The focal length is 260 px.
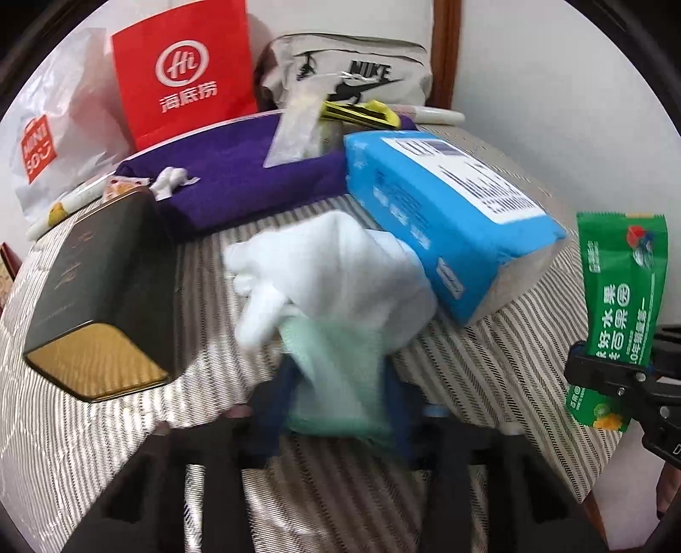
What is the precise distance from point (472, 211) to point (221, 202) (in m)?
0.17

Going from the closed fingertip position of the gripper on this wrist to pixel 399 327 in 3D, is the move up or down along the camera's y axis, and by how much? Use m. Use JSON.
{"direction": "up", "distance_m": 0.019}

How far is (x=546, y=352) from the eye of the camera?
0.419 feet

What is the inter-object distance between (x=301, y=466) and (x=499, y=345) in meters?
0.13

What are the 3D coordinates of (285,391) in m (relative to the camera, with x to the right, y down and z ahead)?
(-0.018, 0.034, 0.089)

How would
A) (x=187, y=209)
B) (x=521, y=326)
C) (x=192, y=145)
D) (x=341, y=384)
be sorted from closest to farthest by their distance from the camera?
(x=341, y=384)
(x=521, y=326)
(x=187, y=209)
(x=192, y=145)

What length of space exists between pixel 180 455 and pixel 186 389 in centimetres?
6.2

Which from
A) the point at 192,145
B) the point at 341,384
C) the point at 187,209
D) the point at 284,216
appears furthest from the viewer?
the point at 192,145

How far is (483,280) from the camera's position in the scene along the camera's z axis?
106mm

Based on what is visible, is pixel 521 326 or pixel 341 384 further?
pixel 521 326

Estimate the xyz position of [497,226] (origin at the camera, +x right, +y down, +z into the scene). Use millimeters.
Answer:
(76, -33, 104)

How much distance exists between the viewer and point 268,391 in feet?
0.28

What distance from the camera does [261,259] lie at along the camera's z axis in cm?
11.7

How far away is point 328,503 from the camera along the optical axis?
0.09 m

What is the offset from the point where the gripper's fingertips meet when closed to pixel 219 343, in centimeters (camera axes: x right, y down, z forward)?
(-6.4, -0.9, 0.1)

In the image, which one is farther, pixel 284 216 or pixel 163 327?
pixel 284 216

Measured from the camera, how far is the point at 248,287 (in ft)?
0.45

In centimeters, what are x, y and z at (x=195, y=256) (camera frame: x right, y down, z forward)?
(-10.5, -3.0, 17.4)

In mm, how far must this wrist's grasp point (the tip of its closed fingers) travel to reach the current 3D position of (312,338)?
27

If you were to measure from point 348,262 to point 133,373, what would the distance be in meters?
0.12

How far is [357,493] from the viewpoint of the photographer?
89 millimetres

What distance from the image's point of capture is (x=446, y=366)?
12.6cm

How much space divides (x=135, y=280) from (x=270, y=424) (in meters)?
0.09

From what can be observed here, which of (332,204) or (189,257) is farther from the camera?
(332,204)

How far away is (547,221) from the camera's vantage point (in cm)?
11.5

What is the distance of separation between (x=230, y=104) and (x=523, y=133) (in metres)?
0.61

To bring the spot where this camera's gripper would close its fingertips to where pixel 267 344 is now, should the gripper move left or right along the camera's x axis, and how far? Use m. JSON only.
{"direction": "left", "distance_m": 0.036}
